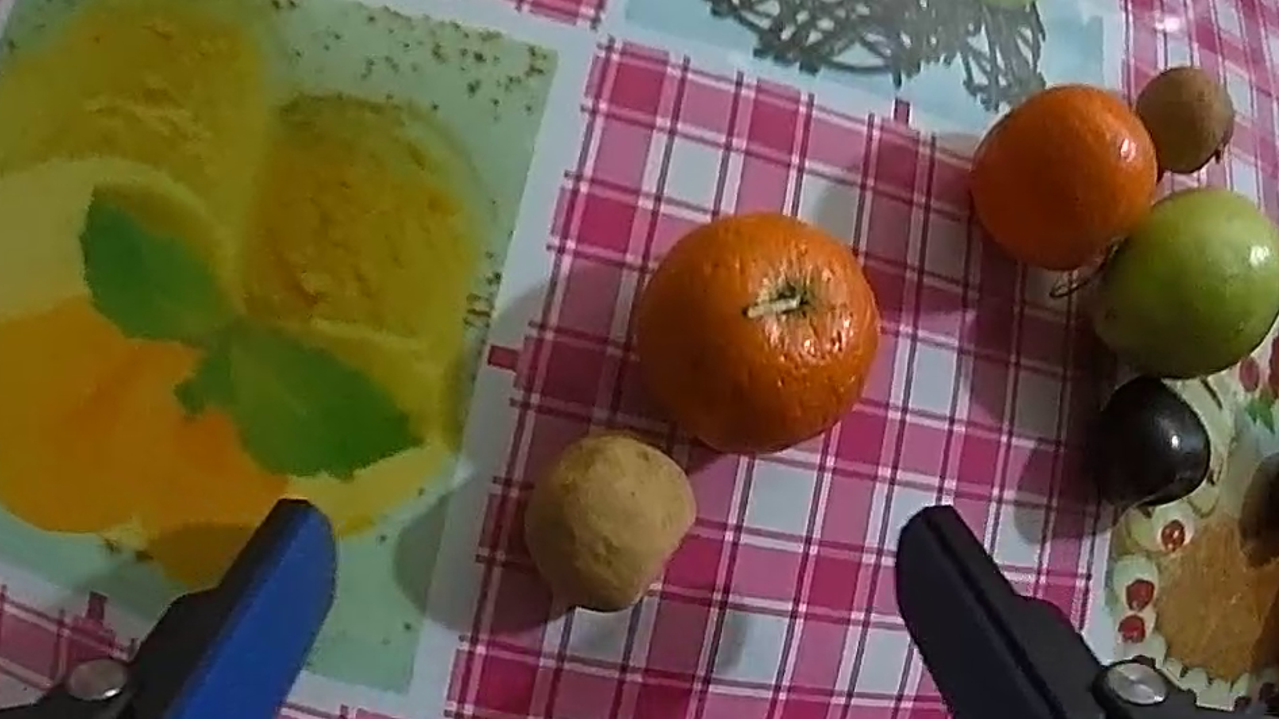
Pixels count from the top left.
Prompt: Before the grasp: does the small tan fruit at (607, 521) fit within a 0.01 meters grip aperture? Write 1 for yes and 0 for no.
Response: 0

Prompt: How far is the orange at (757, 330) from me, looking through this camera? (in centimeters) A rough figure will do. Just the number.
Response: 11

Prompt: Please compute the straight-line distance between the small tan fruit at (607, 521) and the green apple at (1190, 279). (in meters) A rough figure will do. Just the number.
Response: 0.11

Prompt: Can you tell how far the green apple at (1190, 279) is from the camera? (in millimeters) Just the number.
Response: 125

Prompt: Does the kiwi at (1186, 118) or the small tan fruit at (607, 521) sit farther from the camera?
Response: kiwi

